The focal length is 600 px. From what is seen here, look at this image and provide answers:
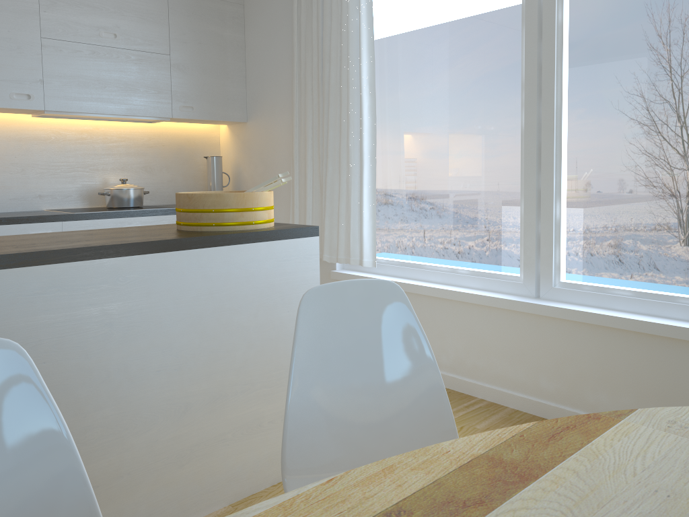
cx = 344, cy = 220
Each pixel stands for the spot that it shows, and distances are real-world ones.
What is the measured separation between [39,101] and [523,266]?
2845mm

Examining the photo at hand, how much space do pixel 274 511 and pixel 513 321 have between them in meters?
2.32

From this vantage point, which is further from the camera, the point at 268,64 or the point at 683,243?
the point at 268,64

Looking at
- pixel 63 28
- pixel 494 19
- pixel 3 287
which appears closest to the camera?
pixel 3 287

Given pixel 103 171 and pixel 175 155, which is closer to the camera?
pixel 103 171

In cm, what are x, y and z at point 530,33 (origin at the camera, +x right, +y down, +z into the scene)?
(87, -88, 279)

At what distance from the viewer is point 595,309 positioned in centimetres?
258

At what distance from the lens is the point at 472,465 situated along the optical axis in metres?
0.85

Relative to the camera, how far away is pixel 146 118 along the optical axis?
391 centimetres

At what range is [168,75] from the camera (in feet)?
13.1

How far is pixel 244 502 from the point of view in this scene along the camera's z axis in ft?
6.89

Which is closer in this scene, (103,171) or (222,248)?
(222,248)

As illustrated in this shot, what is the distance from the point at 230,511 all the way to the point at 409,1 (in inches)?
106

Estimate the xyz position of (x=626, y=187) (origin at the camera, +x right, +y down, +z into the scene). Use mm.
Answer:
(1202, -143, 2542)

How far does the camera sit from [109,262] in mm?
1760

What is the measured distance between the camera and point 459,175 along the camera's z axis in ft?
10.4

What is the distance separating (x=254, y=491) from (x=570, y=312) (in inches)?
59.4

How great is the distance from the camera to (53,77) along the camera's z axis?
3494mm

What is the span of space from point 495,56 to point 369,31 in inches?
31.7

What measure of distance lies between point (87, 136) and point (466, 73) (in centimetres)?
255

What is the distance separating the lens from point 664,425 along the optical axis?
97 cm

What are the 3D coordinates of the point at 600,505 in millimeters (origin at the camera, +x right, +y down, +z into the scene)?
(319, 355, 743)

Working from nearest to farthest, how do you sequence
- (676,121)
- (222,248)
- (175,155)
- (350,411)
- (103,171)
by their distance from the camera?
1. (350,411)
2. (222,248)
3. (676,121)
4. (103,171)
5. (175,155)
